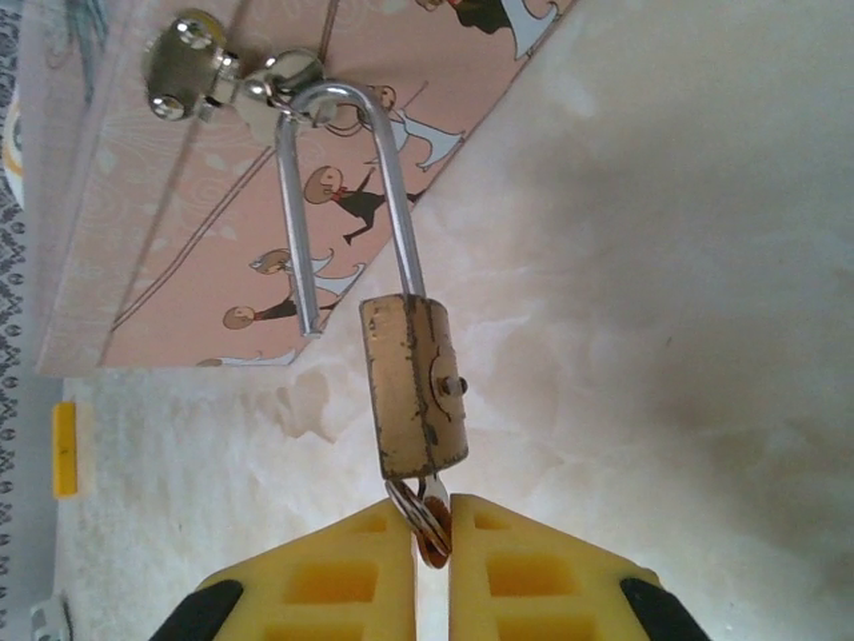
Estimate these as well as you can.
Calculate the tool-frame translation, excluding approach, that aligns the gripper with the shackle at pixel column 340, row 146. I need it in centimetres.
It's 2.2 centimetres left and 5.6 centimetres up.
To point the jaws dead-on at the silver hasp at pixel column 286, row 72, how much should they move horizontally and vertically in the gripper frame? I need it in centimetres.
It's 2.8 centimetres left and 7.3 centimetres up.
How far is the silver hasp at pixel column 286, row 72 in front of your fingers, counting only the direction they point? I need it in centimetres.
Approx. 4.7 centimetres.
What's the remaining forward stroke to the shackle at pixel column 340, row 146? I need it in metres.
0.067 metres along the approach axis.
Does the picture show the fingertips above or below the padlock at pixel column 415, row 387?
In the picture, the fingertips are below the padlock at pixel column 415, row 387.
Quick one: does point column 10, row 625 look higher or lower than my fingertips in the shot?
In the shot, point column 10, row 625 appears lower than the fingertips.
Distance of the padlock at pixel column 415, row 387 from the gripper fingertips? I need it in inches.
roughly 1.2 inches
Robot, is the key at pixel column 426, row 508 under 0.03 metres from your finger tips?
yes
